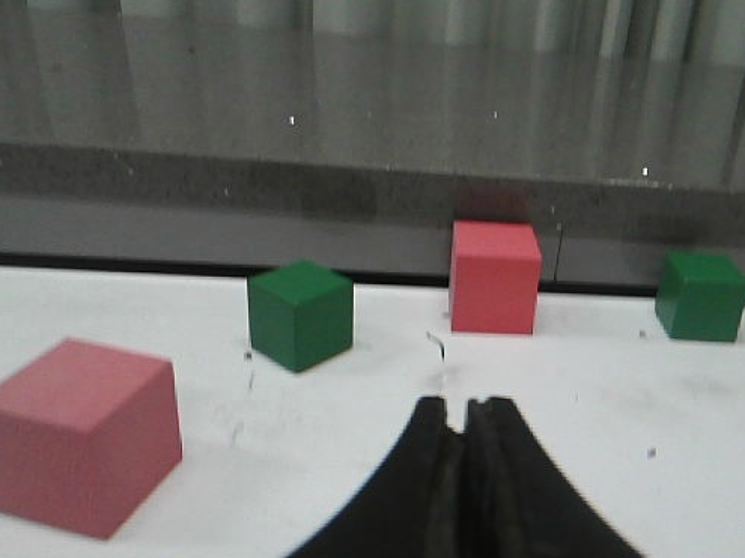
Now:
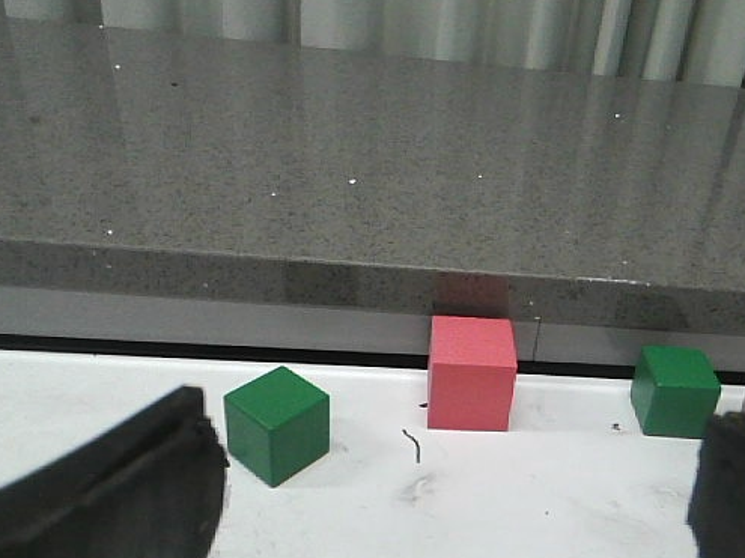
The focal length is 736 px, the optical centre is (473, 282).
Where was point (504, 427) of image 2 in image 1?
[529, 331]
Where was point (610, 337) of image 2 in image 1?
[632, 253]
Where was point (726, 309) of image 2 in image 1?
out of view
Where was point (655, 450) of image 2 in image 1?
[683, 350]
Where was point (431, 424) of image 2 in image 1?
[455, 327]
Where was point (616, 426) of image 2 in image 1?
[641, 333]
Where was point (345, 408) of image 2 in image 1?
[367, 315]
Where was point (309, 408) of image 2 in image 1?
[333, 291]
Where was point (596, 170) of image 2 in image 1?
[611, 115]
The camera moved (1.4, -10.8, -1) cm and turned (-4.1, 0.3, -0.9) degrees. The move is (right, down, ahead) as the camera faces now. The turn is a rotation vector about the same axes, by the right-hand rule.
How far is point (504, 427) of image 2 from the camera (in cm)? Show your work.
Match in image 1: (529, 331)
Lens distortion: small
Corrected for the turn = (529, 331) rotated by (4.1, -0.3, 0.9) degrees = (525, 279)
Disparity in y = 279 - 427 = -148 px
Pixels from centre = 279 - 282 = -3 px
Depth = (focal length * move down - pixels from centre * move ahead) / disparity = (736 * (-10.8) - (-3) * (-1)) / (-148) = (-7948.8 - 3) / (-148) = -7951.8 / (-148) = 53.7 cm
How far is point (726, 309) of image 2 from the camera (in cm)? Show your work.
Match in image 1: out of view, so can't triangulate
Estimated depth ~ 57.3 cm
